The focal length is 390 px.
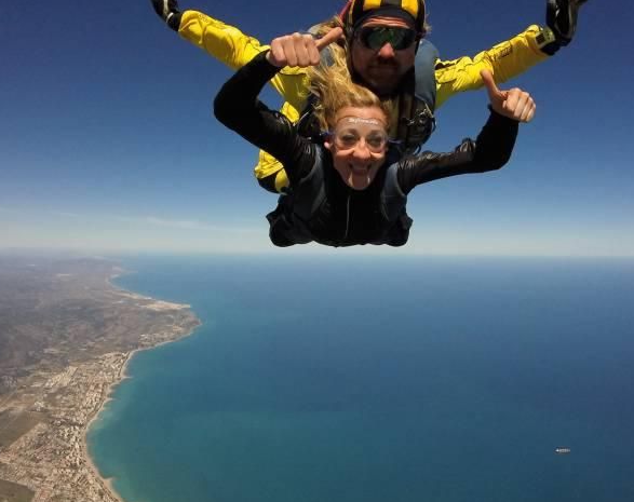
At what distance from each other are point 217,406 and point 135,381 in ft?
42.1

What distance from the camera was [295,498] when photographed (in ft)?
91.6

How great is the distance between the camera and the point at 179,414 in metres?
41.9

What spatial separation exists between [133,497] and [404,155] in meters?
32.2

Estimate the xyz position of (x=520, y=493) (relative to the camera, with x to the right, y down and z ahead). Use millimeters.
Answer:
(14554, 17281, 26507)

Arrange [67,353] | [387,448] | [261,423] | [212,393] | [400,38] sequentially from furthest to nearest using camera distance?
[67,353]
[212,393]
[261,423]
[387,448]
[400,38]

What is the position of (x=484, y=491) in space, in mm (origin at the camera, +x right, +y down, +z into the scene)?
(12158, 17309, 27100)

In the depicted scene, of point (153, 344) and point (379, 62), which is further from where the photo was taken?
point (153, 344)

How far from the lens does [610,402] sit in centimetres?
4071

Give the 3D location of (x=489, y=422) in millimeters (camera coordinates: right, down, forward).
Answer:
(17296, 16995, 37316)

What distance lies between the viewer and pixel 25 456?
33.5 metres

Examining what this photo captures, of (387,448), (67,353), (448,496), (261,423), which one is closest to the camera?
(448,496)

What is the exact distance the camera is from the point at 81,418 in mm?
39942

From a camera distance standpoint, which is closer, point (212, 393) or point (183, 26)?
point (183, 26)

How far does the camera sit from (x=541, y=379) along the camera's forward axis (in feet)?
158

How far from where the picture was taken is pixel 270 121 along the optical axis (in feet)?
5.37

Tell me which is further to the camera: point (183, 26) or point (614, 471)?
point (614, 471)

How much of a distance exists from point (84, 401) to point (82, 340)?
3009 centimetres

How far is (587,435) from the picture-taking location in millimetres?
33887

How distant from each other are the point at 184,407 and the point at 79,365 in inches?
888

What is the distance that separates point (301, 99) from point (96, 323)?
9099 centimetres

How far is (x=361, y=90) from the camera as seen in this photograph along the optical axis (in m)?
1.87

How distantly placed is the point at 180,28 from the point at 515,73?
73.8 inches
